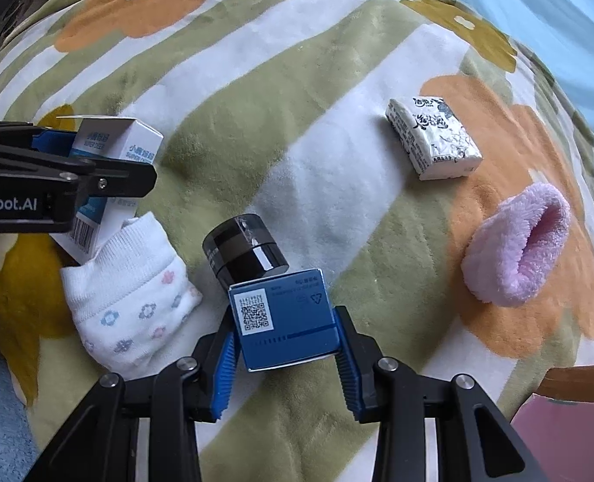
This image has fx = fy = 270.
camera depth of pixel column 352, row 56 = 18.8 centimeters.
camera depth of pixel column 138, row 223 = 10.2 centimeters.
camera depth of pixel column 244, row 122 = 15.4 centimeters.
camera depth of pixel column 281, row 253 = 13.0 centimeters.
camera depth of pixel column 365, row 138 = 15.9 centimeters.
camera depth of pixel column 136, row 292 = 9.6 centimeters.
